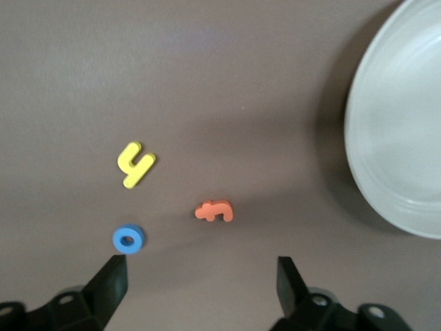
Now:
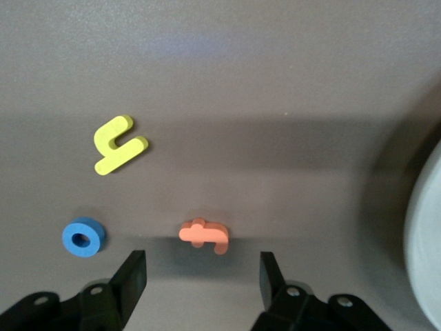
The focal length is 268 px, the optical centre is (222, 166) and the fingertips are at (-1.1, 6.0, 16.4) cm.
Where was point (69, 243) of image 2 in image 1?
[119, 245]
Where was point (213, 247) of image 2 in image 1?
[222, 217]
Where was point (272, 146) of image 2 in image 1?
[241, 133]
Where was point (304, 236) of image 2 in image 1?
[286, 191]
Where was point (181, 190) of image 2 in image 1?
[188, 183]
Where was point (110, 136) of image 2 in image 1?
[128, 159]
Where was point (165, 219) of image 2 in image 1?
[183, 208]
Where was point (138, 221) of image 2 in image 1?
[164, 215]
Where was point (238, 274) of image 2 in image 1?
[247, 231]
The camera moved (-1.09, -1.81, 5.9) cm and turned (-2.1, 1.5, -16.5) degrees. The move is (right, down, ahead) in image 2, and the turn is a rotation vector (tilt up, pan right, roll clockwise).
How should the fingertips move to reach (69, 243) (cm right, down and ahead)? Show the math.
Match in image 1: (119, 245)
Lens distortion: small
Without the rotation = (119, 245) rotated by (2.1, -1.5, 16.5) degrees = (95, 202)
Shift in y = 202 - 243 = -41 px
Pixels from centre = 202 - 166 = 36 px
Depth = (focal length · move down - pixels from centre · move ahead) / shift = (268 · (-1.81) - 36 · 5.9) / (-41) = (-485.08 - 212.4) / (-41) = -697.48 / (-41) = 17.0 cm
Right of the camera = (x - centre x) · depth / focal length = (69 - 222) · 17.0 / 268 = -9.7 cm
Down from the camera = (y - centre y) · depth / focal length = (243 - 166) · 17.0 / 268 = 4.9 cm
Offset = (right, down, depth) - fingertips = (-9.7, 4.9, 17.0) - (-1.1, 6.0, 16.4) = (-8.6, -1.1, 0.6) cm
Would closing now pinch that exact spot? no
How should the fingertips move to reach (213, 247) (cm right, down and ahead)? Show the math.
Match in image 1: (222, 217)
Lens distortion: small
Without the rotation = (222, 217) rotated by (2.1, -1.5, 16.5) degrees = (202, 204)
Shift in y = 204 - 247 = -43 px
Pixels from centre = 204 - 166 = 38 px
Depth = (focal length · move down - pixels from centre · move ahead) / shift = (268 · (-1.81) - 38 · 5.9) / (-43) = (-485.08 - 224.2) / (-43) = -709.28 / (-43) = 16.5 cm
Right of the camera = (x - centre x) · depth / focal length = (213 - 222) · 16.5 / 268 = -0.6 cm
Down from the camera = (y - centre y) · depth / focal length = (247 - 166) · 16.5 / 268 = 5.0 cm
Offset = (right, down, depth) - fingertips = (-0.6, 5.0, 16.5) - (-1.1, 6.0, 16.4) = (0.5, -1.0, 0.1) cm
Would closing now pinch that exact spot? yes
